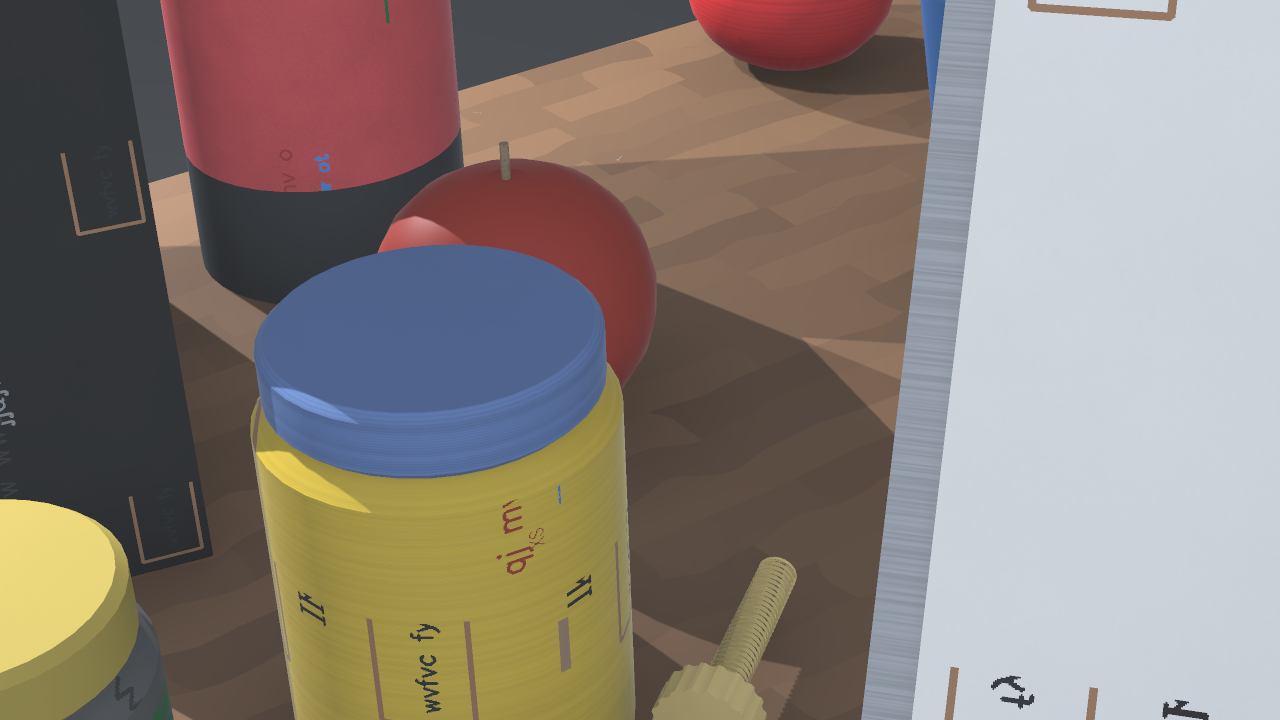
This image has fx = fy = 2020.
Input: Checking: how far is the jar @ (446, 491) from my camera right now?
Output: around 38.4 cm
Input: Checking: how far is the bolt @ (734, 656) from my camera right now?
Output: around 45.7 cm
Input: Checking: how far is point (120, 361) from my camera right now?
Output: around 48.5 cm
Input: Checking: how far is point (218, 47) from my camera right now?
Output: around 59.2 cm
Input: Checking: how far is point (1254, 104) from my camera right now?
Output: around 35.3 cm
